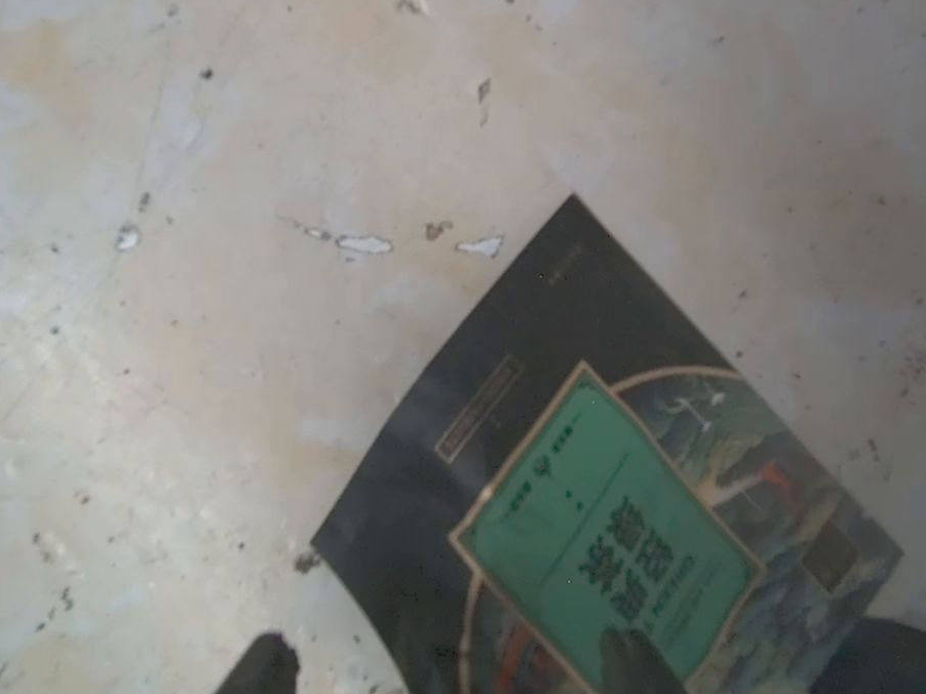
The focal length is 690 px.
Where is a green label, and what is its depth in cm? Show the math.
Location: (593, 537)
Opposite edges: (518, 452), (708, 653)
Apparent size = √((708 − 518)² + (653 − 452)²) = 277 px
Actual size ≈ 4.6 cm
Distance = focal length × actual size / apparent size = 690 × 4.6 / 277 = 11.5 cm
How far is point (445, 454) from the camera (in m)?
0.12
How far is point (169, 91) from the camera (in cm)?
12.5
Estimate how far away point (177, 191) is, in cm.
12.4
